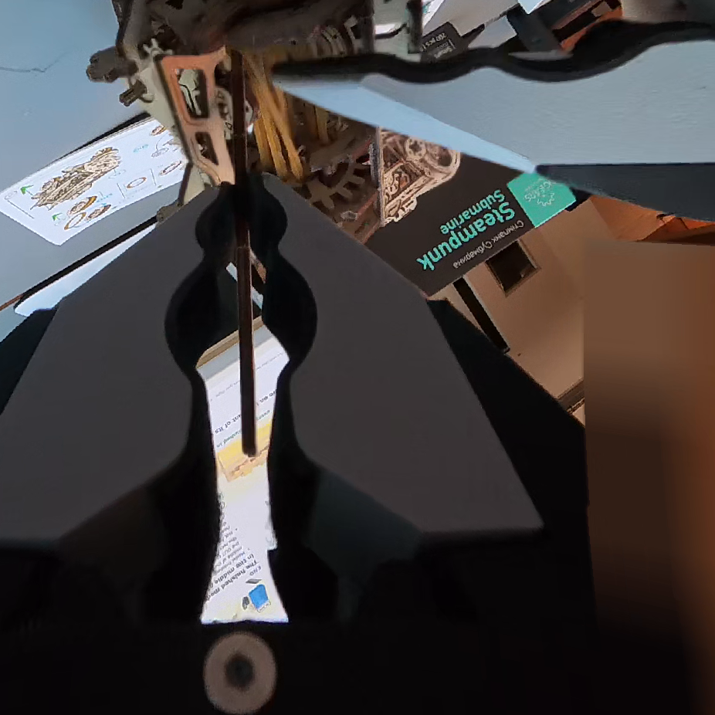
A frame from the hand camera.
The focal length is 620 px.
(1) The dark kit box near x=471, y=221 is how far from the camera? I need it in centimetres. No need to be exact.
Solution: 48 cm.
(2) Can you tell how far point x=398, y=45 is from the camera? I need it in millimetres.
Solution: 140 mm.
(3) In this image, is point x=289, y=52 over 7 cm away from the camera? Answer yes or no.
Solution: Yes.
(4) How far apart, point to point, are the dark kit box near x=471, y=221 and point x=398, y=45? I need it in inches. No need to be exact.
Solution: 14 in.
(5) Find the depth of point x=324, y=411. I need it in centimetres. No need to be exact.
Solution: 8 cm.
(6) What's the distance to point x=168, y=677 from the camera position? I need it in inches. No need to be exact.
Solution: 2 in.
